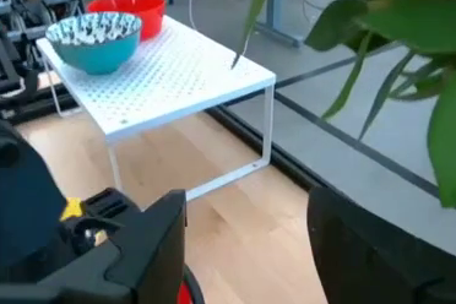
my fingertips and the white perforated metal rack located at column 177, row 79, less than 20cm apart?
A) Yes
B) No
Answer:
B
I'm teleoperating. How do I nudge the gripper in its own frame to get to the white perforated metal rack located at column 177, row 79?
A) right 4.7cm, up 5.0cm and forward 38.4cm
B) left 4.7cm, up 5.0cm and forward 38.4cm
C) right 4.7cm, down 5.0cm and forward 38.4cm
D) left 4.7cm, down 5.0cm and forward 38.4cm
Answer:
D
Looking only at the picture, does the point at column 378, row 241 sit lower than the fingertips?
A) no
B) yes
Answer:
B
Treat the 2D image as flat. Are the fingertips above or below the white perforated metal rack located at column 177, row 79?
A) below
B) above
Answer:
A
